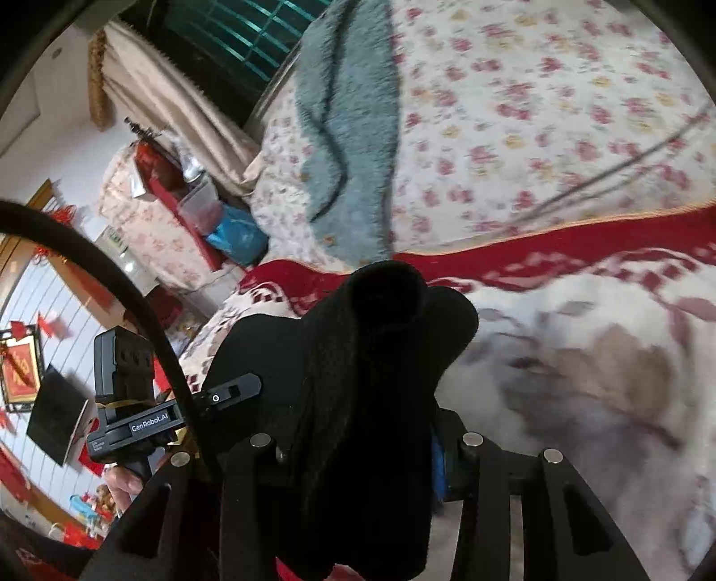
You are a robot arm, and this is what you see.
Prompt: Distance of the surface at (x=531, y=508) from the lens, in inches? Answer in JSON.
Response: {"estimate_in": 2.2}

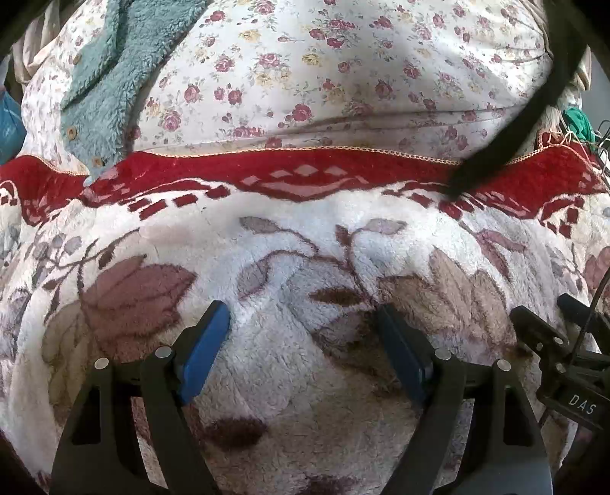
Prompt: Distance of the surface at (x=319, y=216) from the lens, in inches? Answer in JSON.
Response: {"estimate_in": 6.6}

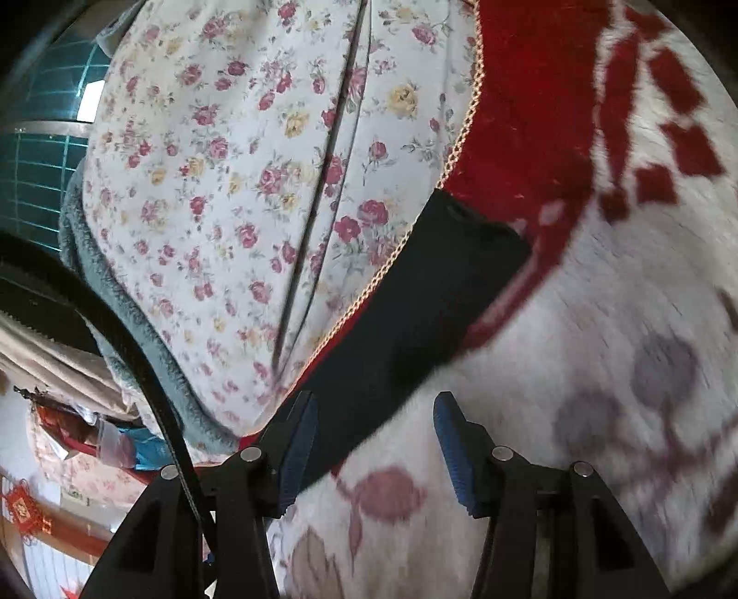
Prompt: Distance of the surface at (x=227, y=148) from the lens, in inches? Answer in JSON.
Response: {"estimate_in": 9.3}

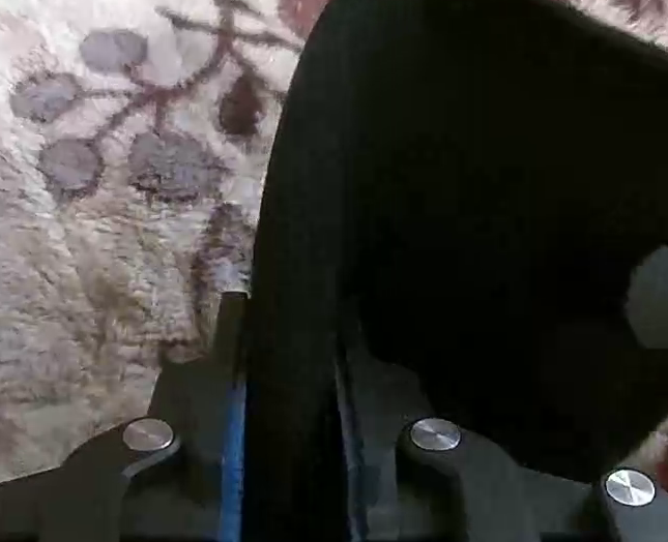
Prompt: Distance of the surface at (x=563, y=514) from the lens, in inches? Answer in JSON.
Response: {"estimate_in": 3.0}

